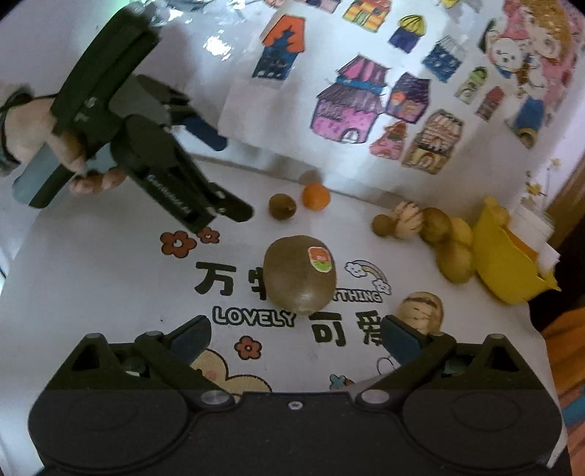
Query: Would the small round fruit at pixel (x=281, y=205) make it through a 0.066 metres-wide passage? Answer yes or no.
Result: yes
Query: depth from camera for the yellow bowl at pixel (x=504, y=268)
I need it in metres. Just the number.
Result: 0.330
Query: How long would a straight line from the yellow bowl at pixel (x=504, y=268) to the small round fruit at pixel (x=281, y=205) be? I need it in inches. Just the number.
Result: 13.7
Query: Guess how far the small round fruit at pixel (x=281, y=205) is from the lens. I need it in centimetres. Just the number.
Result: 27.9
